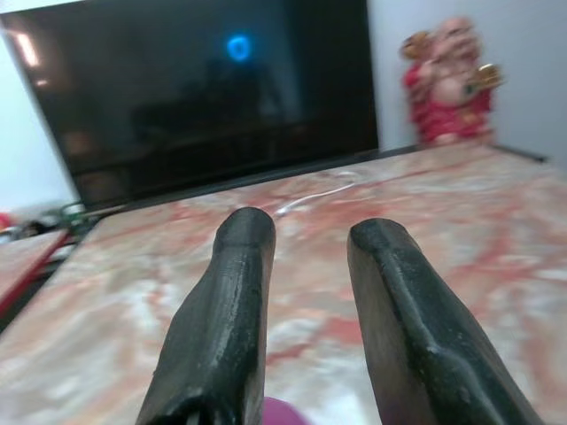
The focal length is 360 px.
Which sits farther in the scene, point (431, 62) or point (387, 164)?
point (431, 62)

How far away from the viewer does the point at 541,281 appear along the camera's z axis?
369mm

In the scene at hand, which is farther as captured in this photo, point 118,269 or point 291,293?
point 118,269

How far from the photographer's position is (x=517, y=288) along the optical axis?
36.5 cm

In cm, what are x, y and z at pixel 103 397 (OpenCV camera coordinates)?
(-16.8, 17.1, 32.5)

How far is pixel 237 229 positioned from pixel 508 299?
0.363 metres

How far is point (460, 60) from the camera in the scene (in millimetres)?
1155

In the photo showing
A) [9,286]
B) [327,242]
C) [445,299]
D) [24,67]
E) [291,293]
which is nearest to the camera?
[445,299]

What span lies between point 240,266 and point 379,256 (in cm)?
3.1

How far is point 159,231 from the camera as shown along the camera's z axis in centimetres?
68.1

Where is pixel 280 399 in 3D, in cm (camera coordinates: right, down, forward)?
(-0.5, 15.7, 29.3)

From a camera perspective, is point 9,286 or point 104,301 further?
point 9,286

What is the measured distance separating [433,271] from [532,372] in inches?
11.14

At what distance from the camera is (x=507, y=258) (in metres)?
0.413

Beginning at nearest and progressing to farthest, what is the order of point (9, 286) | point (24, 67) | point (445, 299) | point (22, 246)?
point (445, 299) → point (9, 286) → point (22, 246) → point (24, 67)

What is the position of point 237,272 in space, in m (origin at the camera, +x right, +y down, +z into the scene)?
(-0.009, 0.012, 0.069)

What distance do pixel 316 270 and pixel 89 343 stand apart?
0.278 meters

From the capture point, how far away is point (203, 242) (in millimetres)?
593

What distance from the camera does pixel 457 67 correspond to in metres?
1.150

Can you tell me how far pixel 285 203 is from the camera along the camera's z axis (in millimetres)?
695

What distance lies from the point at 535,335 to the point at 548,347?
0.015 meters

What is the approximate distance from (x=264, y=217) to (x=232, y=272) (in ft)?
0.117

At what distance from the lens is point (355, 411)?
27.3cm
